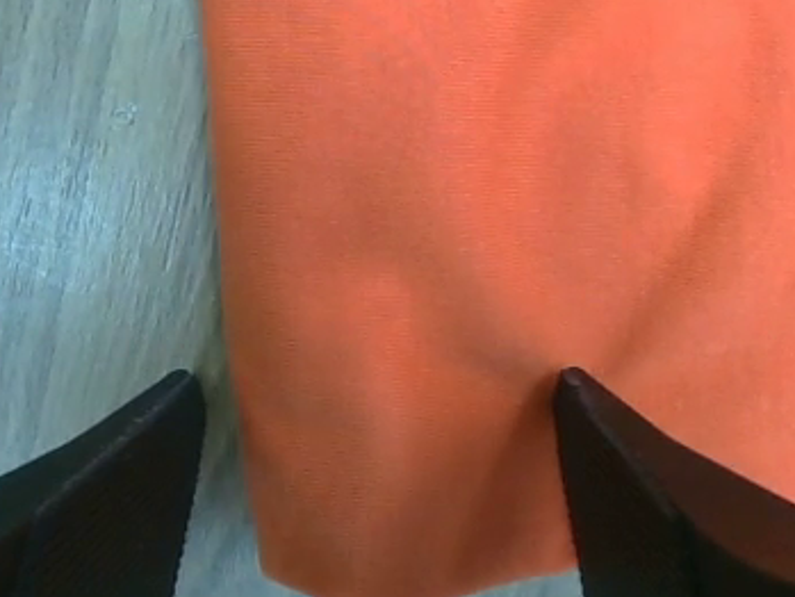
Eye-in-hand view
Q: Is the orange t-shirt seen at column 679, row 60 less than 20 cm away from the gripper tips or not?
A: yes
